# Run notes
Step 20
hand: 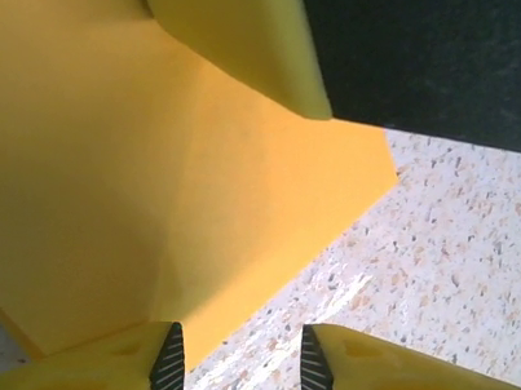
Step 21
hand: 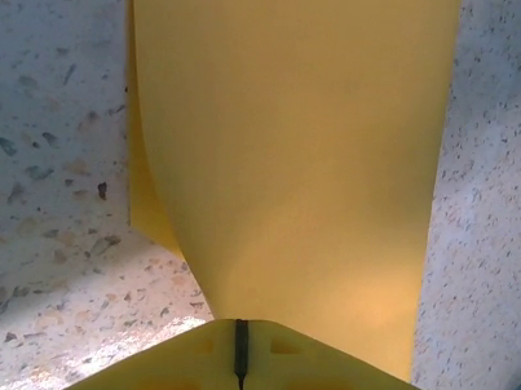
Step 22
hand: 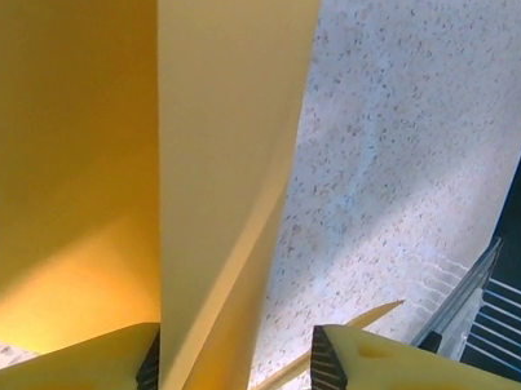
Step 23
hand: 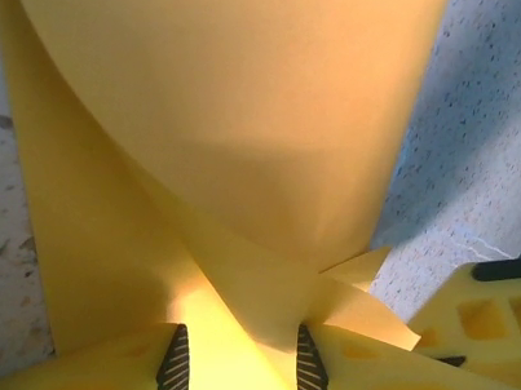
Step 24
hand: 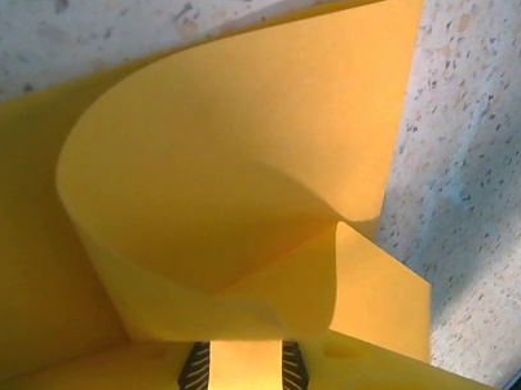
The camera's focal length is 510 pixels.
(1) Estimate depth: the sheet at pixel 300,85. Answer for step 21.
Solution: About 11.6cm
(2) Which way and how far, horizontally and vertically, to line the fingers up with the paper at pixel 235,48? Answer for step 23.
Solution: Left 0.1cm; up 5.4cm
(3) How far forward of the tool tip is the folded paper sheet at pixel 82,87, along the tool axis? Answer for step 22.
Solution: About 1.6cm
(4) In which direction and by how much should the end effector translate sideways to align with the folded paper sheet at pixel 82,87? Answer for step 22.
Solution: Left 2.8cm
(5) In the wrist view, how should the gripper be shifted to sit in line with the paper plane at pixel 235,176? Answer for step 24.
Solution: Left 0.1cm; up 3.5cm
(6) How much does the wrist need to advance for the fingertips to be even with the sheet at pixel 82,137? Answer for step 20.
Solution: About 1.0cm
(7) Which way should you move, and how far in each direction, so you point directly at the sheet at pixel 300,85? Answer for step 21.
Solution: Right 1.3cm; up 3.6cm
